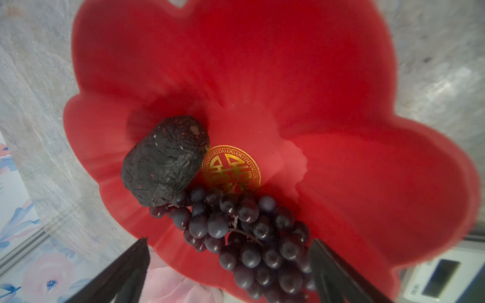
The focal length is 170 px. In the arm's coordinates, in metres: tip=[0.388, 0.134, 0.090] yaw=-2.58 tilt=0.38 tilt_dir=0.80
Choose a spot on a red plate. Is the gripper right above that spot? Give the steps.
Red plate: at (357, 154)
Where the gripper would land: (257, 169)
Offset right in the image: about 0.056 m
Offset up in the image: about 0.045 m
Image right, in the arm's axes = (cos(yaw), sin(yaw)) = (cos(-2.58), sin(-2.58)) = (-0.846, -0.533)
Image up, in the arm's axes = (-sin(yaw), cos(yaw)) = (0.533, -0.846)
Move = offset right * image right + offset up * image up = 0.056 * (-0.846, -0.533) + 0.045 * (0.533, -0.846) = (-0.023, -0.068) m
Goal = tip + move = (0.388, 0.134) + (-0.023, -0.068) = (0.365, 0.066) m
Length of the move = sqrt((-0.023)^2 + (-0.068)^2) = 0.072 m
Lined up (within 0.02 m)? 0.072 >= 0.02, so no
